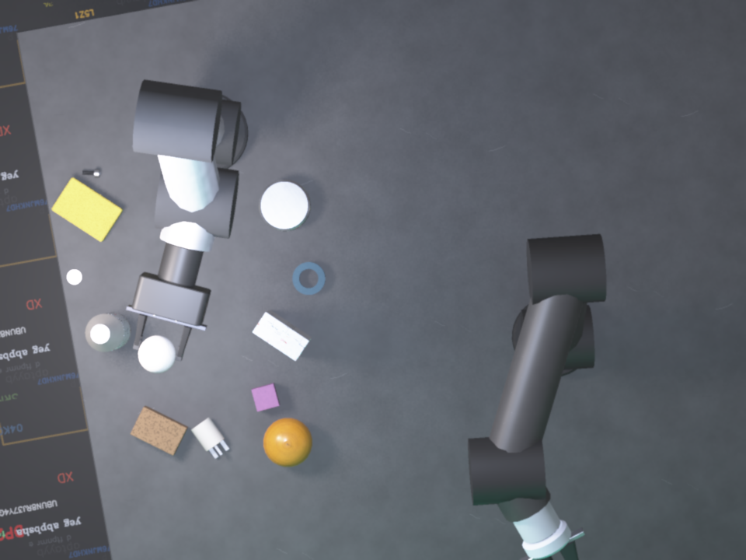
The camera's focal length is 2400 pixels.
The camera is separated from the can located at (284, 205) by 3.95m.
As far as I can tell, the sponge located at (87, 209) is 3.96m from the camera.
The charger located at (209, 436) has a depth from the camera of 3.95m.
The camera is separated from point (162, 292) by 3.58m.
